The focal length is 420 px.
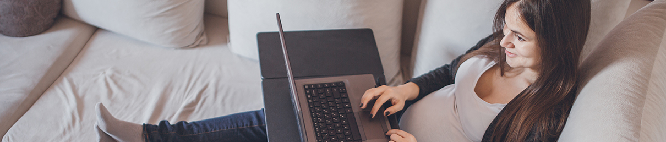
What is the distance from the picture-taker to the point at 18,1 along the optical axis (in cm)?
132

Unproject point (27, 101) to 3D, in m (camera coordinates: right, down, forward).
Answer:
(-0.91, 0.09, 1.22)

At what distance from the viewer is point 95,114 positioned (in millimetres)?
1198

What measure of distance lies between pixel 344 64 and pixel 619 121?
2.10 ft

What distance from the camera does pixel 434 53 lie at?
1228mm

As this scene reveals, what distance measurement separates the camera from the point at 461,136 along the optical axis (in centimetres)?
93

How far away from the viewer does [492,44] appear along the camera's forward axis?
988mm

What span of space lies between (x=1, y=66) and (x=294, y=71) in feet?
3.12

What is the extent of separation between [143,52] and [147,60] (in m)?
0.06

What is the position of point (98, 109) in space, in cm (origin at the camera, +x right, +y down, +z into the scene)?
(-53, 9, 94)

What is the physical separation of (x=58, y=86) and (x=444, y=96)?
116 centimetres

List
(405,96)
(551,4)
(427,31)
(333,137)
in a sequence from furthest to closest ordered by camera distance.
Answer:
1. (427,31)
2. (405,96)
3. (333,137)
4. (551,4)

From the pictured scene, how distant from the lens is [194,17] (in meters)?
1.47

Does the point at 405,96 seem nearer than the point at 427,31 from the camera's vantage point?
Yes

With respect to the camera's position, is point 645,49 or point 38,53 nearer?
point 645,49

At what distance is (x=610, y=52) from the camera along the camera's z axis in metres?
0.81

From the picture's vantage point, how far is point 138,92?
1292 millimetres

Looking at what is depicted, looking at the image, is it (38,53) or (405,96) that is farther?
(38,53)

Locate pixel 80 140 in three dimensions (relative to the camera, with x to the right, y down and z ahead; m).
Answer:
(-0.69, 0.19, 1.13)

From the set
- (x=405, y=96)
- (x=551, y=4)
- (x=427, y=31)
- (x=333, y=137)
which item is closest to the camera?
(x=551, y=4)

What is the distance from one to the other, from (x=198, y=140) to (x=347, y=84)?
402mm

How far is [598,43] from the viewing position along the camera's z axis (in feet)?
3.20

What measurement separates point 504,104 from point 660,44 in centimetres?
29
